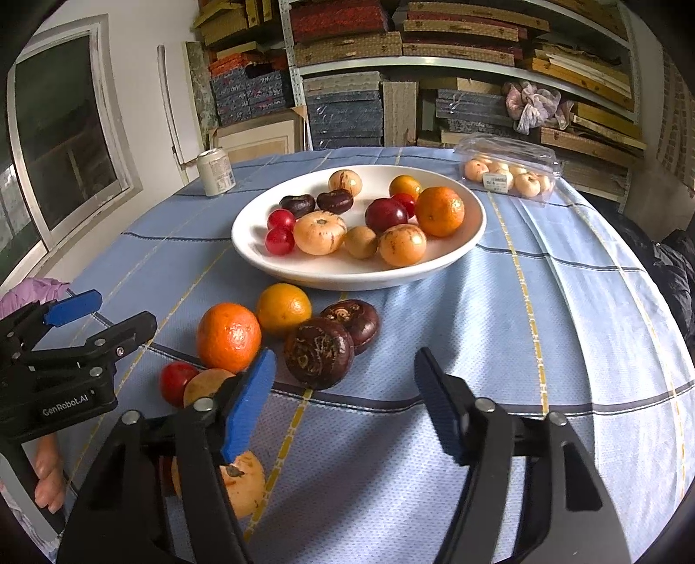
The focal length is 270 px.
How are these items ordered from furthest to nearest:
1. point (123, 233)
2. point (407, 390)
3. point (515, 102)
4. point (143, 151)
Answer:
point (143, 151) > point (515, 102) > point (123, 233) > point (407, 390)

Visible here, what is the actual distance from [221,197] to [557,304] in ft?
1.728

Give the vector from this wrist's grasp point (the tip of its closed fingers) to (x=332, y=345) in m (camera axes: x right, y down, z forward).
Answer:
(-0.007, -0.005, 0.010)

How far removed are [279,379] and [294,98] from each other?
1470 mm

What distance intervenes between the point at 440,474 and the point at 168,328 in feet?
0.783

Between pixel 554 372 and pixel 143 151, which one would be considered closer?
pixel 554 372

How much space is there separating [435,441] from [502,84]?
155.5cm

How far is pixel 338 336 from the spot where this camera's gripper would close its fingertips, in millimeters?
17

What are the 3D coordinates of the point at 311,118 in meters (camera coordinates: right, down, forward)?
(-0.173, -0.893, 1.218)

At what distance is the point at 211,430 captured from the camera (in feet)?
0.212

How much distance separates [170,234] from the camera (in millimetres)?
357

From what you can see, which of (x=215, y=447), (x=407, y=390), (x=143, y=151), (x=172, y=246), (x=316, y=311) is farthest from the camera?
(x=143, y=151)

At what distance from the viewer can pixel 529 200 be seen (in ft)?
1.049

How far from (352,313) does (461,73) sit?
1.415m

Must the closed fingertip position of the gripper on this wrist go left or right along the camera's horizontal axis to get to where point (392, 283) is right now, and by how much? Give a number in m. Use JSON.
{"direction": "right", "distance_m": 0.032}

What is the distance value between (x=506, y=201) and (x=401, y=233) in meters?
0.242

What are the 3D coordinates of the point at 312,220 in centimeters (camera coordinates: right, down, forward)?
(-2.7, -5.7, 22.7)

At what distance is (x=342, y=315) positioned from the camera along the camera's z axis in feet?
0.554

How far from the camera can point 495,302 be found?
0.187m

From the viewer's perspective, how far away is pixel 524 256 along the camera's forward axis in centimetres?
22.4

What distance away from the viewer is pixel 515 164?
0.343 m

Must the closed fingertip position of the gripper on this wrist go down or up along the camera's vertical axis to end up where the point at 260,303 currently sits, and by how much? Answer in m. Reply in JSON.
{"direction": "up", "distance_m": 0.025}

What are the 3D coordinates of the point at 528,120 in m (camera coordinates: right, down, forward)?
(0.811, -0.723, 0.785)

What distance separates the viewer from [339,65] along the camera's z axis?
0.968 metres

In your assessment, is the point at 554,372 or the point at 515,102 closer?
the point at 554,372

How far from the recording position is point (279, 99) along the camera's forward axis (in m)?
1.210
